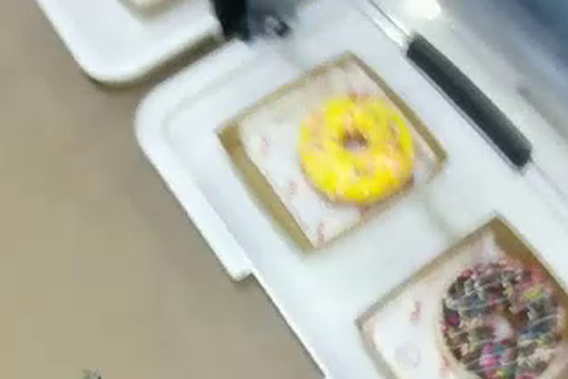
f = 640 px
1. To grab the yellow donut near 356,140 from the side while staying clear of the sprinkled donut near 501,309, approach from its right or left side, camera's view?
left
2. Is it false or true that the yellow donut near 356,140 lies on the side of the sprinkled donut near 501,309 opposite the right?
true
